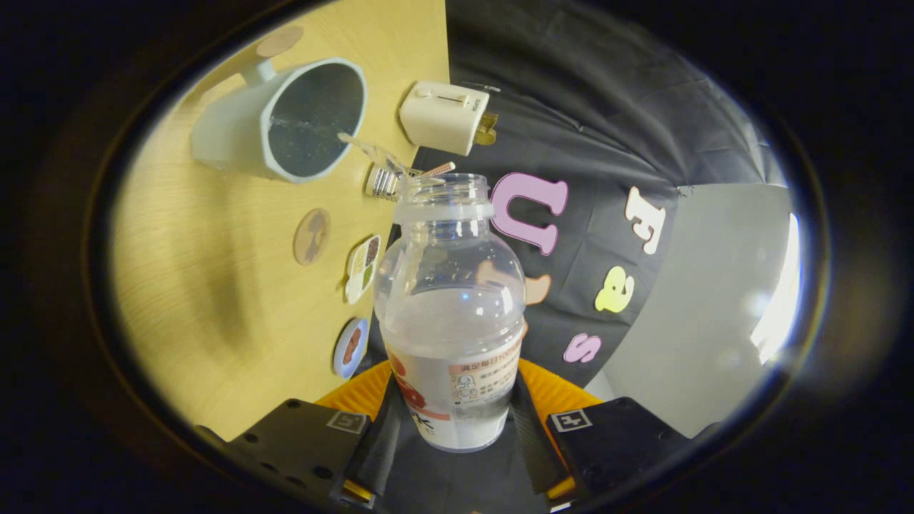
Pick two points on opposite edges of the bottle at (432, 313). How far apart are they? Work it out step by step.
Real size ≈ 6.1 cm
Endpoints: (375, 313), (522, 313)
Size in the image = 522 − 375 = 147 px
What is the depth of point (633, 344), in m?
1.160
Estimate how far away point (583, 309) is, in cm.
96.9
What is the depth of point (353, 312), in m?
0.509
